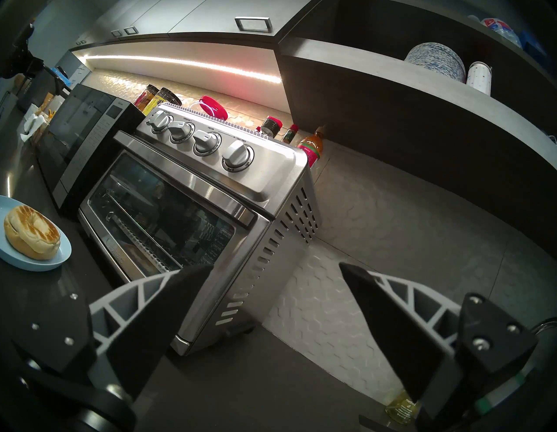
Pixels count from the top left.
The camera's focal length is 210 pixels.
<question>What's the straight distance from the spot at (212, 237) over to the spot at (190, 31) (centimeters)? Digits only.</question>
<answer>68.6</answer>
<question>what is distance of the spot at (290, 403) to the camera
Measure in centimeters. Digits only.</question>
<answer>31.8</answer>
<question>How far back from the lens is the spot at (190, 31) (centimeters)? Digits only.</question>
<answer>55.4</answer>
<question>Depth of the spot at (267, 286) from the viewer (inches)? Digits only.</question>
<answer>15.7</answer>
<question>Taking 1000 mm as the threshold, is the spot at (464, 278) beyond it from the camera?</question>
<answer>No.</answer>
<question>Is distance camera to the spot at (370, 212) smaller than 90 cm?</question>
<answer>Yes.</answer>
